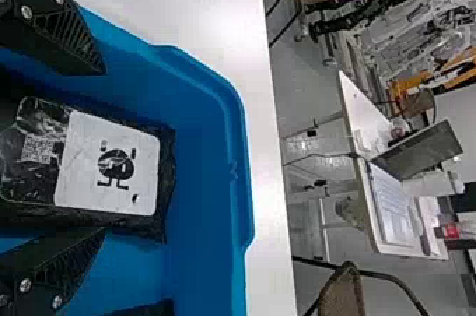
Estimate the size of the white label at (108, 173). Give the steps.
Physical size ≈ 5.6 cm
Opposite edges: (103, 210), (116, 123)
Size in the image = sqrt((116 - 103)^2 + (210 - 123)^2) = 88 px
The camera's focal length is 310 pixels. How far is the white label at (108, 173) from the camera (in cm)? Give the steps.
Distance from the camera = focal length * physical size / size in the image = 310 * 5.6 / 88 = 19.7 cm
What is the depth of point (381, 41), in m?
4.56
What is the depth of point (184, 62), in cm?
20.4
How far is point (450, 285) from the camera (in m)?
5.67
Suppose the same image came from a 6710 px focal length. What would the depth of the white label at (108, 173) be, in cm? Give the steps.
Distance from the camera = focal length * physical size / size in the image = 6710 * 5.6 / 88 = 427.0 cm
